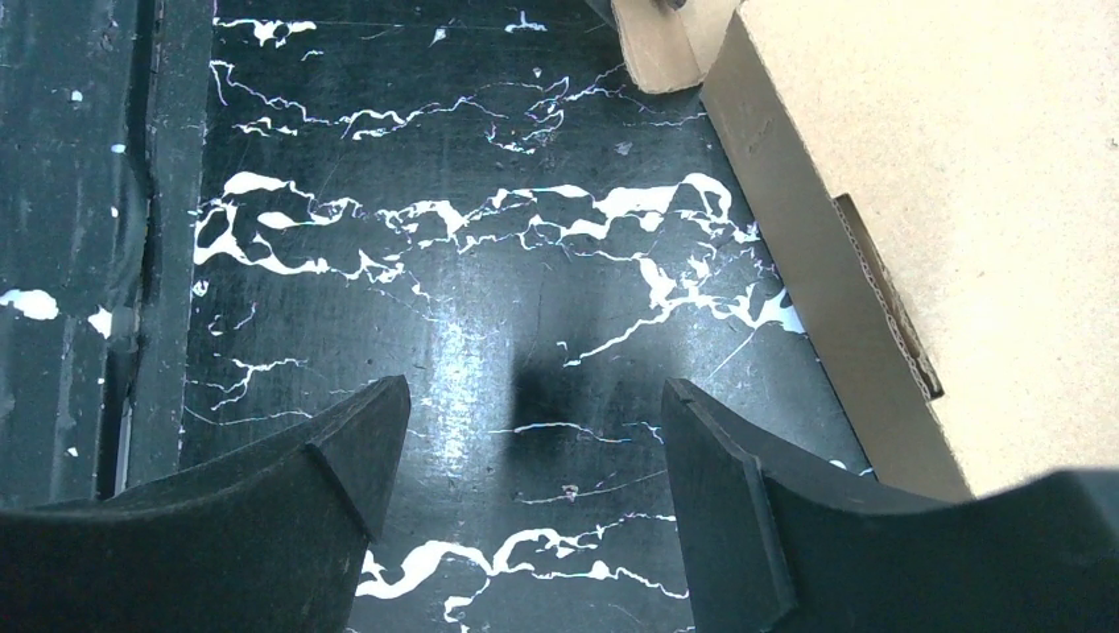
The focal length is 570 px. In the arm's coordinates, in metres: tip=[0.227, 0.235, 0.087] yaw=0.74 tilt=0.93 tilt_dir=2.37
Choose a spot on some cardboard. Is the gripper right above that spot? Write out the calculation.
Cardboard: at (927, 106)
Where the gripper would land: (551, 378)
Offset right in the image ≈ 0.106 m
Offset up in the image ≈ 0.075 m
Image right, in the arm's axes = (cos(yaw), sin(yaw)) = (cos(0.74), sin(0.74)) = (0.738, 0.674)
Image up, in the arm's axes = (-sin(yaw), cos(yaw)) = (-0.674, 0.738)
Move = offset right × image right + offset up × image up = 0.106 × (0.738, 0.674) + 0.075 × (-0.674, 0.738) = (0.028, 0.127) m
New position = tip + move = (0.227, 0.235) + (0.028, 0.127) = (0.255, 0.362) m
Length of the move = √(0.028² + 0.127²) = 0.130 m
Lined up (within 0.02 m)? 0.130 ≥ 0.02, so no
